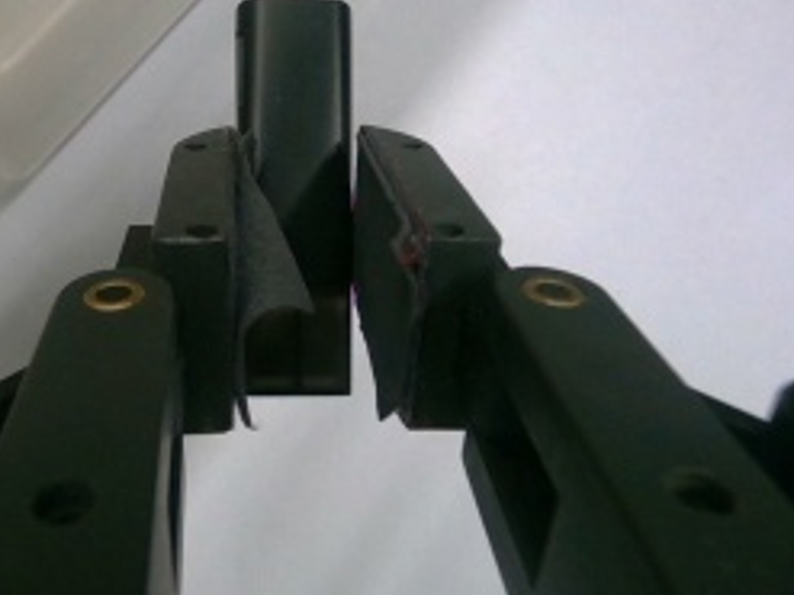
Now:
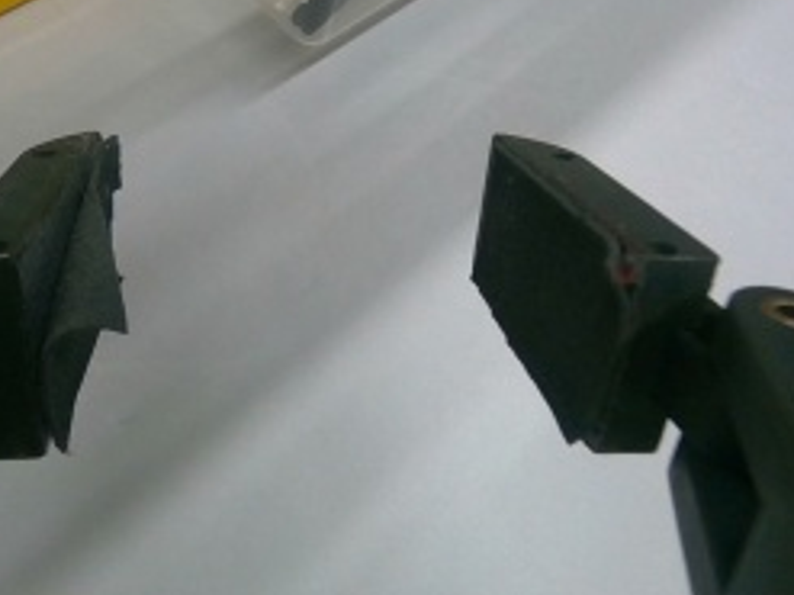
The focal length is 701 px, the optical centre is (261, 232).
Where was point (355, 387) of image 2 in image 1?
hidden
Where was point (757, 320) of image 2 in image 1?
on the gripper
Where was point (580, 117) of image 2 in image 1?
hidden
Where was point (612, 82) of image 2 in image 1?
[404, 92]
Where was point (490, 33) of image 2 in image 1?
hidden
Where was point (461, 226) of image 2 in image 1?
hidden
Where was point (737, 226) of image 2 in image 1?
[548, 245]
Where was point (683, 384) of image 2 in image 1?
on the gripper
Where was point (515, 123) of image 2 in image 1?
hidden
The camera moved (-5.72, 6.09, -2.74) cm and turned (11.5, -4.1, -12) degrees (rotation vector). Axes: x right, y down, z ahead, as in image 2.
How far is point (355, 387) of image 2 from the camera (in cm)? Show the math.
In image 1: hidden, so can't triangulate
Depth by eye ≈ 17.6 cm
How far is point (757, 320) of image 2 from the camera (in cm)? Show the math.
In image 1: it moves with the camera, so can't triangulate
Depth by eye ≈ 7.3 cm
